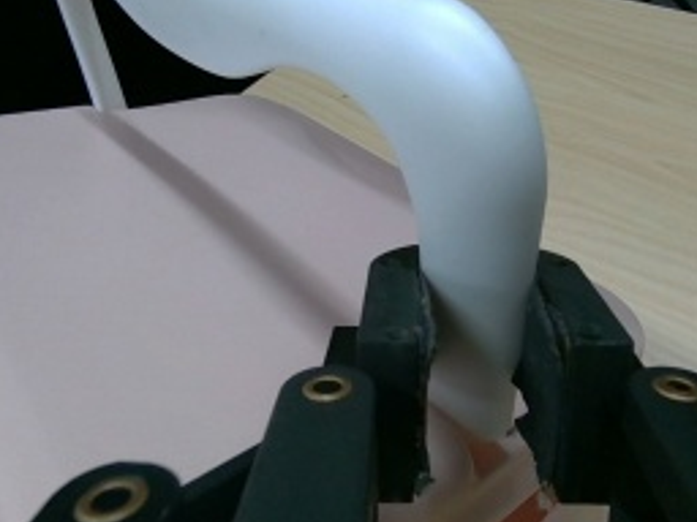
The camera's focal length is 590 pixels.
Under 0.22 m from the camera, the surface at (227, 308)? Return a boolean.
true
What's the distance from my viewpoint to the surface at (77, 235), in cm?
Approximately 18.0 cm.
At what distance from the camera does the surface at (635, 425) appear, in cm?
The surface at (635, 425) sits about 6.4 cm away.
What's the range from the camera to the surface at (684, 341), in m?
I'd estimate 0.296 m.
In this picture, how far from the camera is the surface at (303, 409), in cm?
It's 6.6 cm away.
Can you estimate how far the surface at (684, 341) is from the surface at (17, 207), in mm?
Somewhere around 303 mm.
